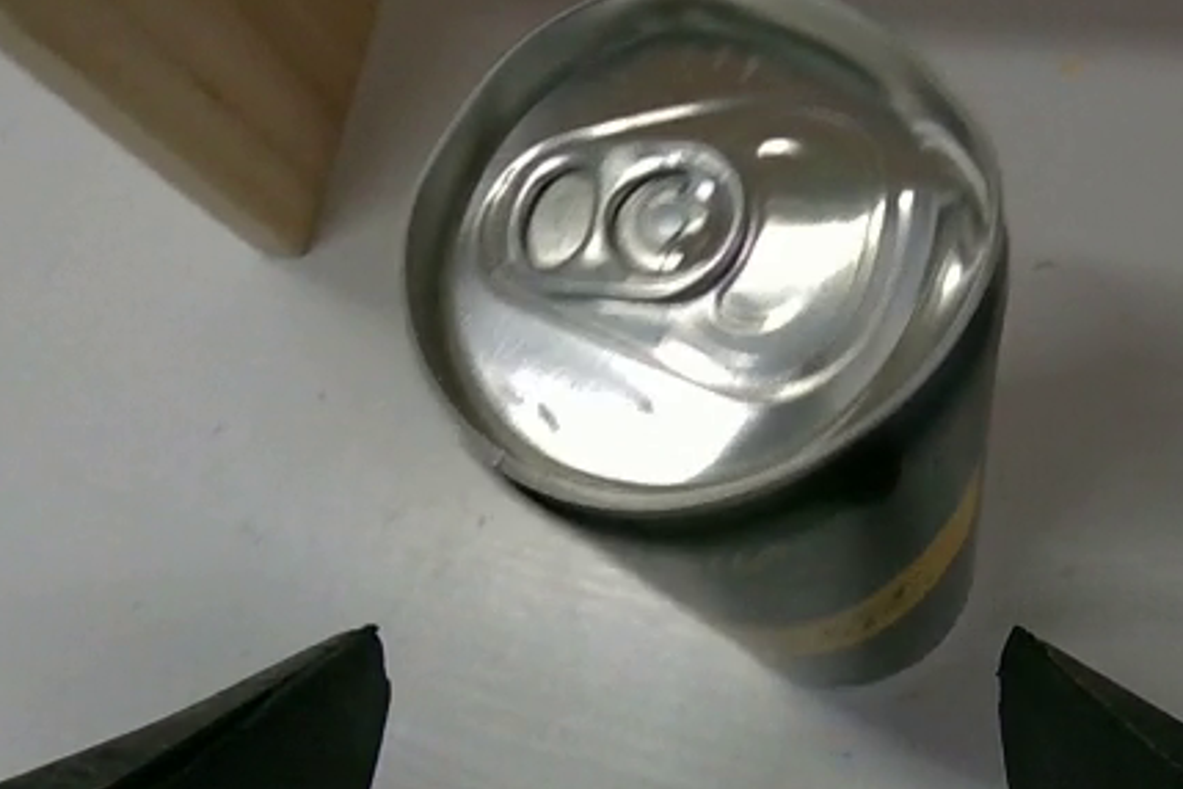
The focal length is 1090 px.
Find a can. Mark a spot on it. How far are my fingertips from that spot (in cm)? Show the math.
Where the fingertips would meet: pixel (686, 664), depth ≈ 14.9 cm
Can: pixel (707, 252), depth ≈ 9.5 cm
Ahead = object depth − fingertip depth = 9.5 − 14.9 = -5.4 cm
Right of the fingertips ≈ 0.4 cm
Down from the fingertips ≈ -4.3 cm
Total distance = √(ahead² + right² + down²) = √((-5.4)² + 0.4² + (-4.3)²) = 6.9 cm
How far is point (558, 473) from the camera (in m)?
0.095
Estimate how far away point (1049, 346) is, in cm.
23.7
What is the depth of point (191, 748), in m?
0.100
